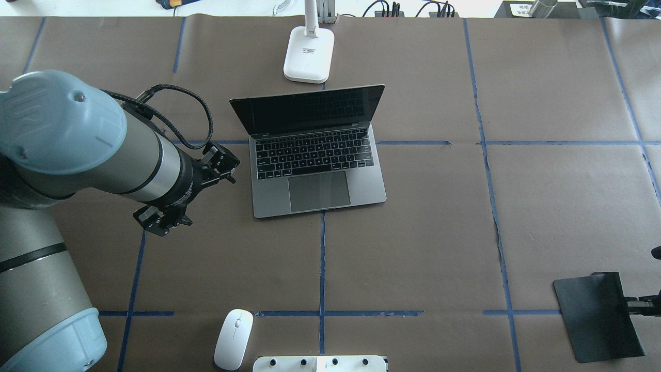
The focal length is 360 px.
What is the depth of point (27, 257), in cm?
29.0
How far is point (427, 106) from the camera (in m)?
0.936
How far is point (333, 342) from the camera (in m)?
0.738
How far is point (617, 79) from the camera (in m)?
0.977
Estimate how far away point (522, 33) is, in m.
1.027
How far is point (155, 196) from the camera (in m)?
0.383
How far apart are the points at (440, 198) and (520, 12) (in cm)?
67.1
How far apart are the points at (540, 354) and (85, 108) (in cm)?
86.2
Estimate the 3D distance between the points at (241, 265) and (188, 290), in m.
0.120
